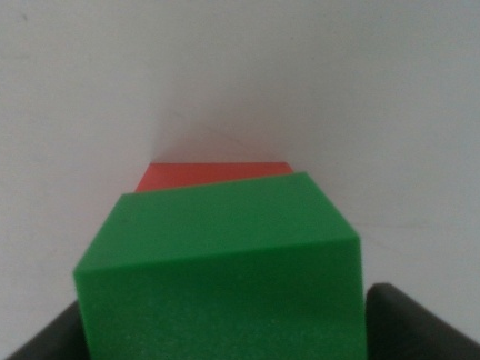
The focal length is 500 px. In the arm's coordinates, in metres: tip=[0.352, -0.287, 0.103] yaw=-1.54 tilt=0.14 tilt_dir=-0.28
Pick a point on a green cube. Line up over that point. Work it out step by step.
Green cube: pixel (220, 290)
Where the gripper would land: (246, 323)
Offset right in the image: about -0.006 m
Offset up in the image: about 0.019 m
Image right, in the arm's axes = (cos(yaw), sin(yaw)) = (cos(-1.54), sin(-1.54)) = (0.031, -1.000)
Image up, in the arm's axes = (-sin(yaw), cos(yaw)) = (1.000, 0.031)
Move = offset right * image right + offset up * image up = -0.006 * (0.031, -1.000) + 0.019 * (1.000, 0.031) = (0.019, 0.007) m
Target = tip + move = (0.352, -0.287) + (0.019, 0.007) = (0.371, -0.280) m
Length of the move = sqrt(0.019^2 + 0.007^2) = 0.02025 m
Lined up before the move (within 0.02 m)? 0.02025 >= 0.02, so no
